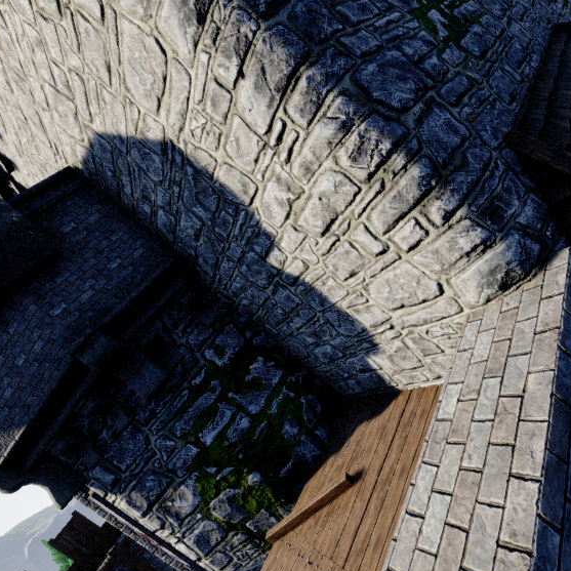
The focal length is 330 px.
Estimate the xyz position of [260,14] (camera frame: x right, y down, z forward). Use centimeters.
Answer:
(-20, -226, 276)

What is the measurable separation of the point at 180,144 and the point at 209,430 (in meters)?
4.72

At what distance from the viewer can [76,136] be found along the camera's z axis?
17.4ft

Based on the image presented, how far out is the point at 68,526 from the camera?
12.9 meters

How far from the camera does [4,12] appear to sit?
13.5ft

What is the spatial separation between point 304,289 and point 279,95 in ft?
8.51

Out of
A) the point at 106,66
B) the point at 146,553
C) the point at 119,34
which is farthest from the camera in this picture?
the point at 146,553

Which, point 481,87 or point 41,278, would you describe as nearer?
point 481,87

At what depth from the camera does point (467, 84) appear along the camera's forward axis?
345 centimetres

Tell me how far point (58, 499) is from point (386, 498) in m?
5.91

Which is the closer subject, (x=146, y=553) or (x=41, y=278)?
(x=41, y=278)

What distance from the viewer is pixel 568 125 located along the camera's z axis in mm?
3369

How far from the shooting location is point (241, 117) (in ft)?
10.6

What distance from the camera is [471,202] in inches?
113

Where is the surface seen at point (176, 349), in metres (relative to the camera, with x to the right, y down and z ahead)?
(-1.99, 1.17, 6.15)

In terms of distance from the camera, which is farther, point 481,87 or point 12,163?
point 12,163

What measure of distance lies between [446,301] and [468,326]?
339mm

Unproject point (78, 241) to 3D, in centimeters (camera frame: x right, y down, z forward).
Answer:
(-351, -75, 577)

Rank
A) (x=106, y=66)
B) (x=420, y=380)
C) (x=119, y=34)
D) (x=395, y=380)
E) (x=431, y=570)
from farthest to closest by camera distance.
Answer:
1. (x=395, y=380)
2. (x=420, y=380)
3. (x=106, y=66)
4. (x=119, y=34)
5. (x=431, y=570)

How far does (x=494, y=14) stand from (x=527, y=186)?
131 inches

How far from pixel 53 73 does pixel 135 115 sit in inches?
55.4

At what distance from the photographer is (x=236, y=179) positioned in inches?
155

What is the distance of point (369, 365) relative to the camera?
5.37 m
